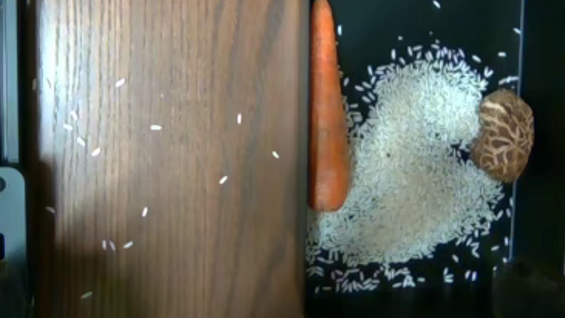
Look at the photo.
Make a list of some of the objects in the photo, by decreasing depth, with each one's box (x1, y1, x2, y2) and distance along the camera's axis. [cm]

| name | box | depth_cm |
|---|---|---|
| white rice pile | [306, 45, 503, 267] | 34.9 |
| brown shiitake mushroom | [471, 90, 534, 182] | 33.6 |

